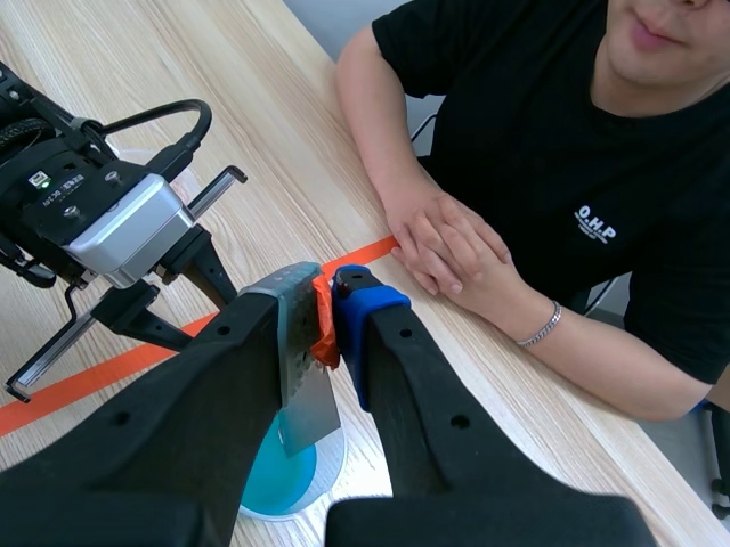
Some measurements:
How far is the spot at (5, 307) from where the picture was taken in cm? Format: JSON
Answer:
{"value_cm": 35.0}
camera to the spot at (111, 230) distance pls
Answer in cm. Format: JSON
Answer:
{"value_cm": 17.2}
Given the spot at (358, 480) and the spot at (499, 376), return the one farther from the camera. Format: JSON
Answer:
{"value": "spot at (499, 376)"}
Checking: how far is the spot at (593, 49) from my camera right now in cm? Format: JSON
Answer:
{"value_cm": 48.2}
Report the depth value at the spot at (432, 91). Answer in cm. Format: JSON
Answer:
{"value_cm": 64.0}
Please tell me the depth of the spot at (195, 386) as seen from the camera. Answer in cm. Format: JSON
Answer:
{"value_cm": 7.1}
